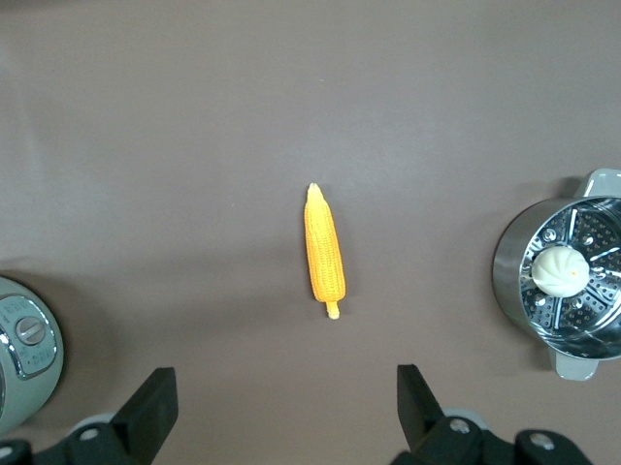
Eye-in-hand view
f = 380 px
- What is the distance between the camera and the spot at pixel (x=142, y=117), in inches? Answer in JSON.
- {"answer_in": 22.5}
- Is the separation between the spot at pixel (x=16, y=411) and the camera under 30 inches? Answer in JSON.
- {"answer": true}
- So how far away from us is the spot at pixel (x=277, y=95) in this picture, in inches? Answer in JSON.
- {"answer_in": 22.4}
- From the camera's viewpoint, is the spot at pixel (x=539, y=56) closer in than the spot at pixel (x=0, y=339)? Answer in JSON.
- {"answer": false}
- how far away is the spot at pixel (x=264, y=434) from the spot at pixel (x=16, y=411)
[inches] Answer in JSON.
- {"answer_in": 13.8}
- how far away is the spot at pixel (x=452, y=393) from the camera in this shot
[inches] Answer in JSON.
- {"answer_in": 24.2}
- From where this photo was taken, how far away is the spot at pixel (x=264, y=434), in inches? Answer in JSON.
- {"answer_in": 24.2}
